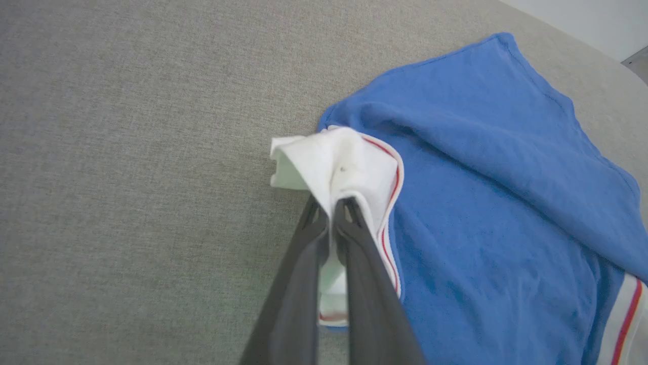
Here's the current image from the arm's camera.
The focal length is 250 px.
- What is the direct line distance between the surface at [103, 147] and the surface at [287, 275]? Round it. Say it as you would aloud.
- fifteen centimetres
- The surface at [358, 33] vs the surface at [103, 147], which is nearer the lens?
- the surface at [103, 147]
- how far away is the surface at [255, 120] from the camera in this shot
Round it. Say it as you would aloud.
- seventeen centimetres
